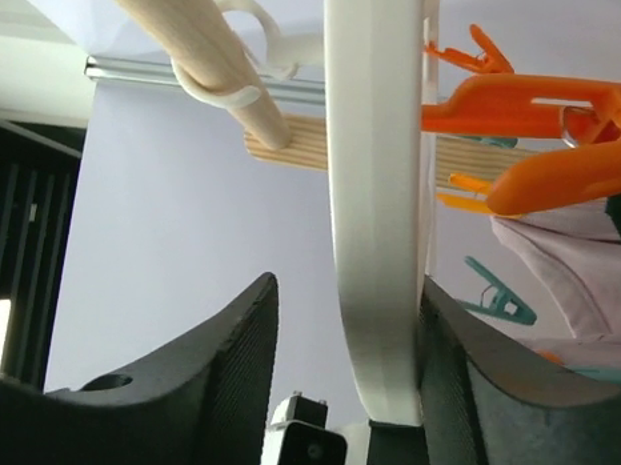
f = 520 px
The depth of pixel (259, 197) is 836 mm.
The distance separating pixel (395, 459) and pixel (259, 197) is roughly 612 mm.
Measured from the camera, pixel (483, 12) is 538 mm away.
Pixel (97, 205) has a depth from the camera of 845 mm.
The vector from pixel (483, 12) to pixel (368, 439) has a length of 462 mm.
